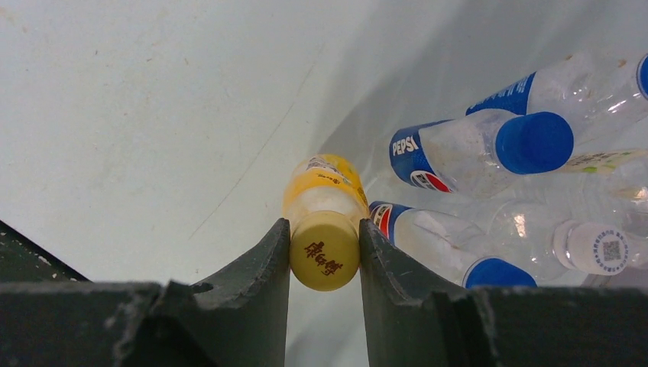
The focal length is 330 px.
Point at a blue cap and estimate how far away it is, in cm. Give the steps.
Pixel: (491, 271)
Endpoints: (468, 273), (525, 271)
Size in the image = sqrt((525 - 468)^2 + (273 - 271)^2) = 57 px
Real size: about 2.7 cm
Depth = focal length * real size / size in the image = 330 * 2.7 / 57 = 15.6 cm
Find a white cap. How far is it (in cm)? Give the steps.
Pixel: (590, 244)
Endpoints: (588, 272), (593, 223)
Size in the image = sqrt((593 - 588)^2 + (272 - 223)^2) = 49 px
Real size: about 2.9 cm
Depth = focal length * real size / size in the image = 330 * 2.9 / 49 = 19.5 cm
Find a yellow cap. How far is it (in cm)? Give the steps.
Pixel: (325, 246)
Endpoints: (324, 211), (324, 290)
Size in the image = 290 - 211 = 79 px
Real size: about 3.2 cm
Depth = focal length * real size / size in the image = 330 * 3.2 / 79 = 13.4 cm
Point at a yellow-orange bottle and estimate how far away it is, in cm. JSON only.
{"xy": [325, 200], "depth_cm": 14.9}
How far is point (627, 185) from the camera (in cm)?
22.8
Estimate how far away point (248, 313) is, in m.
0.069
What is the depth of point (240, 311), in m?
0.063
